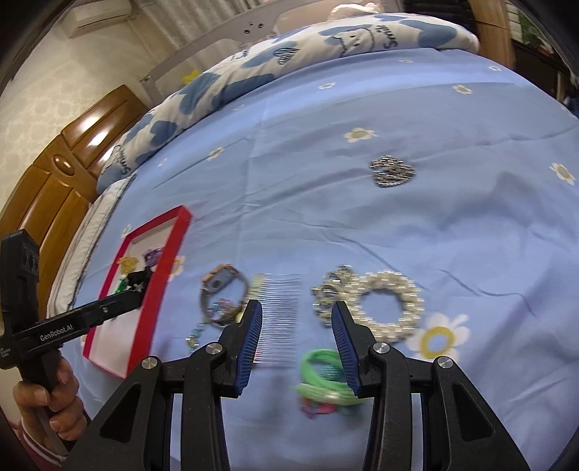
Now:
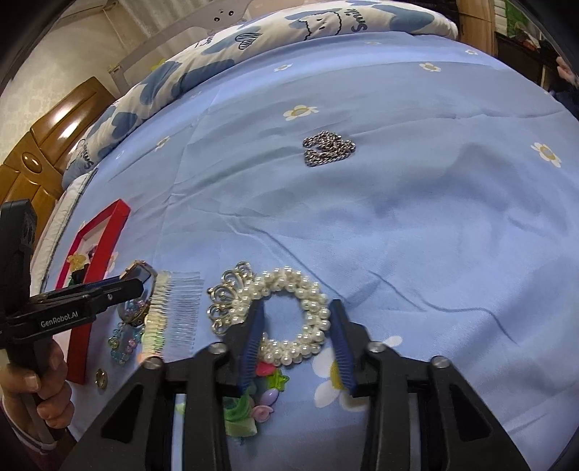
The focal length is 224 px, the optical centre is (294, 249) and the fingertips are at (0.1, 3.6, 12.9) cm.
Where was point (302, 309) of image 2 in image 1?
[401, 300]
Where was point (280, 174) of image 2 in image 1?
[357, 193]
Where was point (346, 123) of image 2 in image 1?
[405, 149]
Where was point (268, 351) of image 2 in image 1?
[377, 331]
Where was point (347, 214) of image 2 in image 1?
[420, 229]
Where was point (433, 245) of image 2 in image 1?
[481, 251]
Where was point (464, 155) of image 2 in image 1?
[499, 182]
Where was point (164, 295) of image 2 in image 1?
[260, 295]
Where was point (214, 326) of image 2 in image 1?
[321, 320]
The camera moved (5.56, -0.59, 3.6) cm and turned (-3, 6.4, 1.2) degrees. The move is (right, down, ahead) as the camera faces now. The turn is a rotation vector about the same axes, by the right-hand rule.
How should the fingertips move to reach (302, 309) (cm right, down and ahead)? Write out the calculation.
Match in image 1: (401, 300)
Lens distortion: too large to triangulate
Depth: about 12.6 cm
Right of the camera = (x - centre x) * depth / focal length = (302 - 294) * 12.6 / 224 = 0.5 cm
Down from the camera = (y - centre y) * depth / focal length = (309 - 249) * 12.6 / 224 = 3.4 cm
Offset = (right, down, depth) - fingertips = (0.5, 3.4, 12.6) - (0.1, 3.6, 12.9) = (0.4, -0.2, -0.3) cm
Is that point where the fingertips would close? yes
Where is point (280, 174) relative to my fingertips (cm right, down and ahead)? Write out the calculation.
Match in image 1: (357, 193)
Lens distortion: too large to triangulate
Depth: about 20.3 cm
Right of the camera: about -1.3 cm
Down from the camera: about -7.0 cm
Offset = (right, down, depth) - fingertips = (-1.3, -7.0, 20.3) - (0.1, 3.6, 12.9) = (-1.4, -10.6, 7.4) cm
Is that point where the fingertips would close? no
